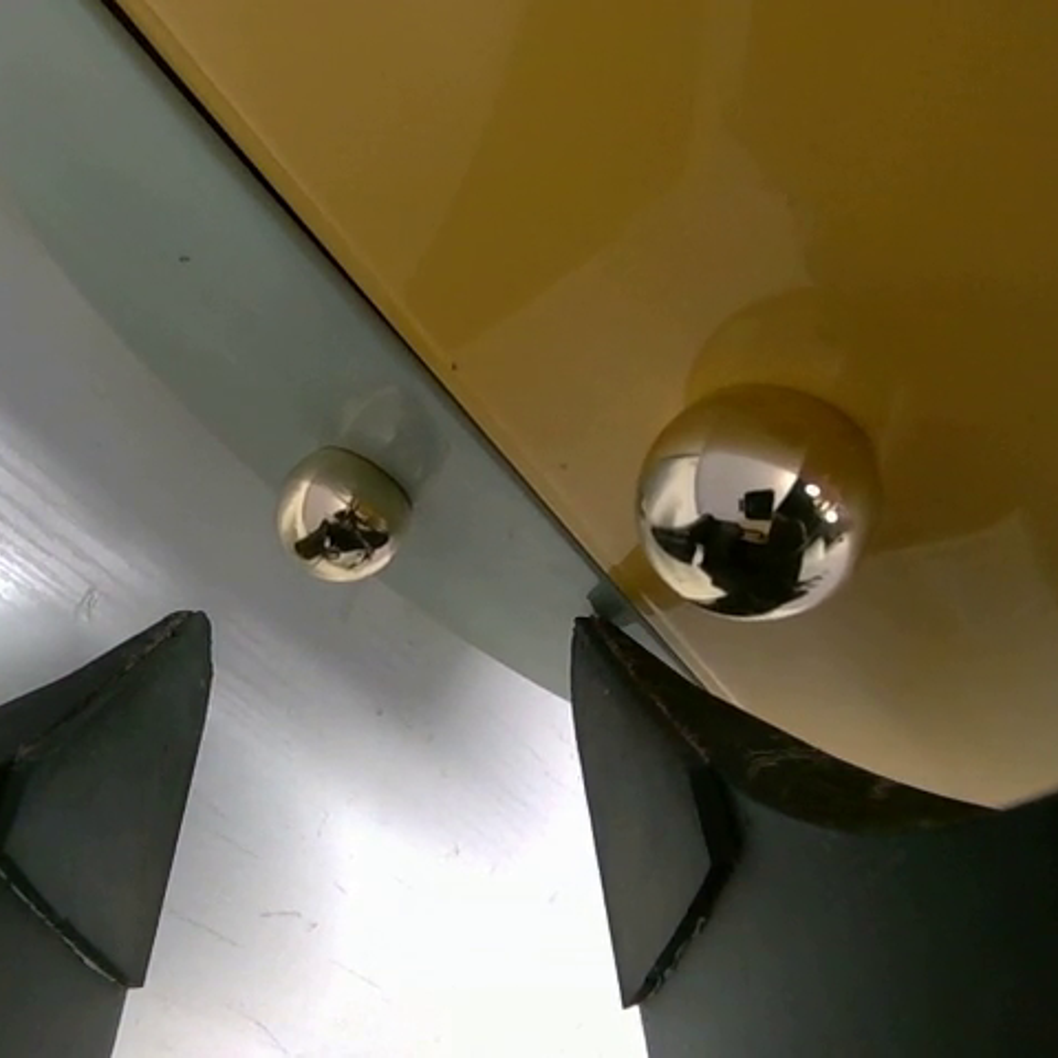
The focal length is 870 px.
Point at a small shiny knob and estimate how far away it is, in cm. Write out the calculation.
Pixel: (759, 483)
Opposite edges: (651, 449), (858, 553)
Span in the image = √((858 - 651)² + (553 - 449)²) = 232 px
Actual span ≈ 2.1 cm
Distance = focal length × actual span / span in the image = 870 × 2.1 / 232 = 7.9 cm
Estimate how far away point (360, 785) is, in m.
0.220
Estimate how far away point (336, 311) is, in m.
0.112
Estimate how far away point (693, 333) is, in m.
0.083
